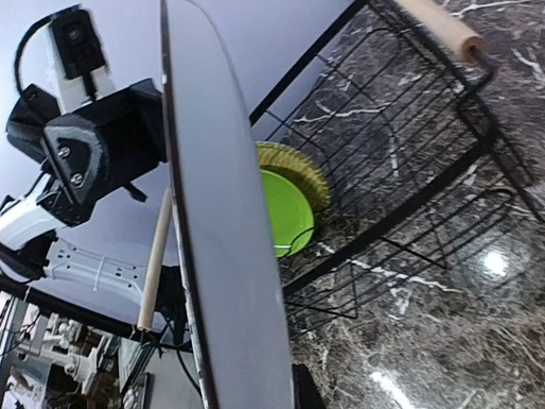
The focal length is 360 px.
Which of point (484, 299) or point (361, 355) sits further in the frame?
point (361, 355)

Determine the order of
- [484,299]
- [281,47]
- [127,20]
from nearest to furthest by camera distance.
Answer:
[484,299] < [127,20] < [281,47]

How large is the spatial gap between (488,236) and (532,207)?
0.175 feet

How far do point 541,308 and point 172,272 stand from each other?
1.764 ft

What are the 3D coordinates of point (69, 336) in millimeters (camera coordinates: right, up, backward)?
(-765, -503, -1168)

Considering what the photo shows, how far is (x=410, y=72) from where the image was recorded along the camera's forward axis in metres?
0.506

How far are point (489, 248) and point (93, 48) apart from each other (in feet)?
1.271

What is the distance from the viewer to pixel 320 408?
7.1 centimetres

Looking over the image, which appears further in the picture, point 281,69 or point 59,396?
point 59,396

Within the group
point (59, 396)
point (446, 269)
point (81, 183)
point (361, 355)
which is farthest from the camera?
point (59, 396)

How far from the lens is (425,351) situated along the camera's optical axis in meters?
0.318

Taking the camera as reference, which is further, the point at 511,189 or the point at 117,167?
the point at 511,189

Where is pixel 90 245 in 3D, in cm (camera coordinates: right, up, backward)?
(-40.1, -9.3, -73.1)

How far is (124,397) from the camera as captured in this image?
0.880 m

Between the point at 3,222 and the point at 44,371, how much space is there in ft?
10.670

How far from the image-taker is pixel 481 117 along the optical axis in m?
0.366

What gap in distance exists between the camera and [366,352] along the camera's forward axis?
1.235 ft

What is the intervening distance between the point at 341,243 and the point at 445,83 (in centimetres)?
26.4

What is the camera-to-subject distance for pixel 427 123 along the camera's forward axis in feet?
1.445

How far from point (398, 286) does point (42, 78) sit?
725 millimetres

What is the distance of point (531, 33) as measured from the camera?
0.333 m

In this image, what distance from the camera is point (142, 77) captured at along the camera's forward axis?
2.223 ft

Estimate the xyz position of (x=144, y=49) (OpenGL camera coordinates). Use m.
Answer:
(-0.259, 0.313, -0.660)
